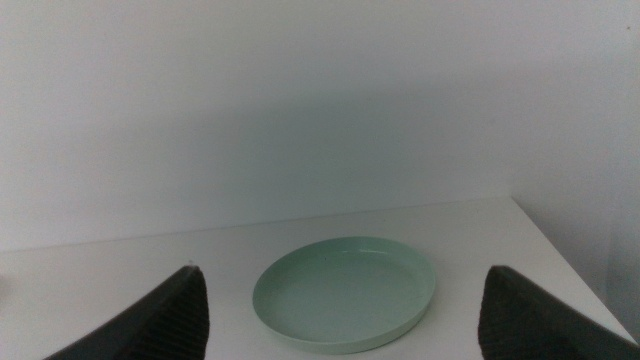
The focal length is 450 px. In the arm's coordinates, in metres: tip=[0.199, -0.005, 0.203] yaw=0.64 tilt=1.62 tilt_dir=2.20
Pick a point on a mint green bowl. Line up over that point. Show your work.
Mint green bowl: at (344, 293)
Spot straight below the gripper: below the image
Gap right in the image ≈ -0.009 m
Gap up in the image ≈ 0.313 m
Image right, in the arm's axes = (cos(yaw), sin(yaw)) = (cos(0.64), sin(0.64)) = (0.802, 0.597)
Image up, in the arm's axes = (-sin(yaw), cos(yaw)) = (-0.597, 0.802)
Move = gap right × image right + gap up × image up = -0.009 × (0.802, 0.597) + 0.313 × (-0.597, 0.802) = (-0.194, 0.246) m
New position = tip + move = (0.199, -0.005) + (-0.194, 0.246) = (0.005, 0.241) m
Distance to move = √((-0.194)² + 0.246²) = 0.313 m
Lined up before moving (within 0.02 m)? 0.313 ≥ 0.02, so no
